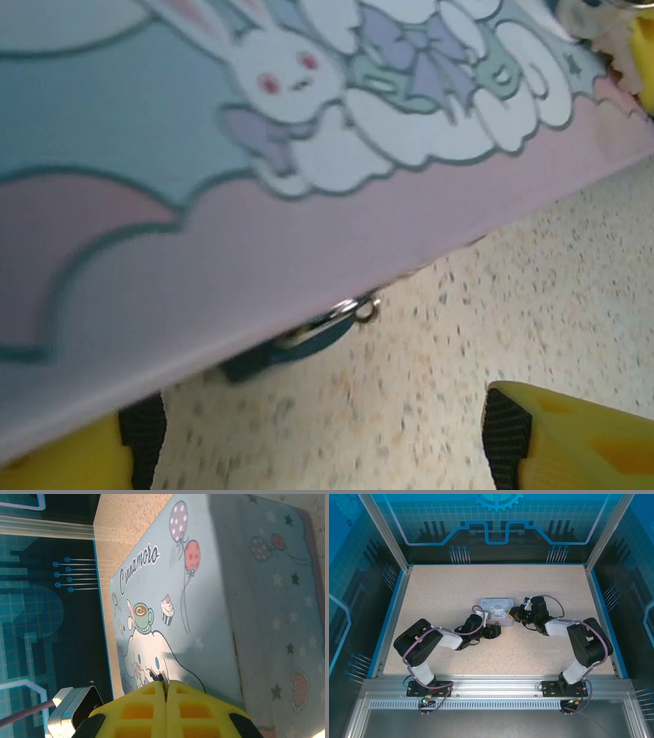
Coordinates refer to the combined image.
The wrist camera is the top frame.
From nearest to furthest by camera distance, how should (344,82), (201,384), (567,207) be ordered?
(344,82)
(201,384)
(567,207)

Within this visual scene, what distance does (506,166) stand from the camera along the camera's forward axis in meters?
0.077

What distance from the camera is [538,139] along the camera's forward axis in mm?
84

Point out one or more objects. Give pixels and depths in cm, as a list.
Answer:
- worktop (532, 293): 19.5 cm

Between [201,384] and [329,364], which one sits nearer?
[201,384]

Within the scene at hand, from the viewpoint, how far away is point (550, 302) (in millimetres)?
201

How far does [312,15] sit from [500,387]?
0.071 m

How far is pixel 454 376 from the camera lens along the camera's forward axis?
15.6 centimetres

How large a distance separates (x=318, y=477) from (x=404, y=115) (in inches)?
3.66

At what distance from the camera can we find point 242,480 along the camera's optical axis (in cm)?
10.8

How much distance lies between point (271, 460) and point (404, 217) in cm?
7.9

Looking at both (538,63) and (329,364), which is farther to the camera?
(329,364)

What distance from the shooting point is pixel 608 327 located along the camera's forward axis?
0.224m

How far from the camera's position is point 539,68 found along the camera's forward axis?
90 mm

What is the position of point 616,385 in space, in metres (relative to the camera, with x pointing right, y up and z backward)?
(0.128, -0.062, -0.213)

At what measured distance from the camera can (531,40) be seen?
91 millimetres

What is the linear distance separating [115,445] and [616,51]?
121 millimetres

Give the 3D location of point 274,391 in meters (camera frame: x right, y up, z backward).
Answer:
(-0.013, -0.036, -0.119)
